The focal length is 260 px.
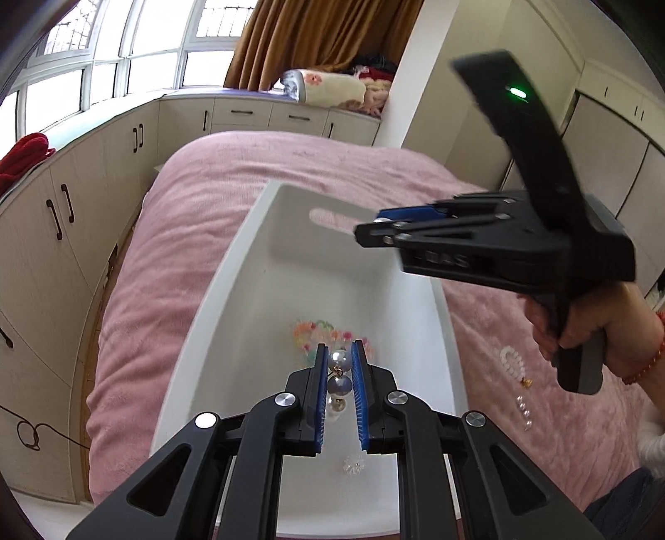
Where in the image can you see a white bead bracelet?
[514,365]

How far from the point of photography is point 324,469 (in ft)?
0.578

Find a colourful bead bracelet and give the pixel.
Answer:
(315, 332)

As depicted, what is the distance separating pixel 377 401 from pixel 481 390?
0.891ft

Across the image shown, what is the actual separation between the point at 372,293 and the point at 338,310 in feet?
0.190

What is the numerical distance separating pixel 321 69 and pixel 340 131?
57.6 centimetres

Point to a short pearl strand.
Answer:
(524, 412)

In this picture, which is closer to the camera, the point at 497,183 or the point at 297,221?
the point at 297,221

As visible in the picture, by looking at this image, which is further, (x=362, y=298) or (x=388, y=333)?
(x=362, y=298)

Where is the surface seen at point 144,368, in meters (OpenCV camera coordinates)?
(-0.176, 0.076, 0.179)

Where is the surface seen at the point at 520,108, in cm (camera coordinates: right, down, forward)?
(6.7, -6.5, 5.7)

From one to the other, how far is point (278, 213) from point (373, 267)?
0.448 feet

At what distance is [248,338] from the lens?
0.236 m

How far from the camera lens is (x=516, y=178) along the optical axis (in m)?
1.775

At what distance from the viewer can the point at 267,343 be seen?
0.241 meters

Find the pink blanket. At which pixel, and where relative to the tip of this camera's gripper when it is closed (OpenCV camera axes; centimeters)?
(199,215), offset (-19.6, -13.7, 19.1)

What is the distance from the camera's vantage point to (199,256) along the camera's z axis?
0.274 m

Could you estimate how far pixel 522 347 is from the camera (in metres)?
0.345

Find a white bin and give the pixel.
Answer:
[233, 290]

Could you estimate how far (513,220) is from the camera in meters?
0.098

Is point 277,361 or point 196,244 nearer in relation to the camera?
point 277,361

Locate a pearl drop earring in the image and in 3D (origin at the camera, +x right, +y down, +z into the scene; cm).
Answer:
(337, 374), at (0.1, 4.1, 11.5)

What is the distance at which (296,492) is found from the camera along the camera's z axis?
0.511 ft
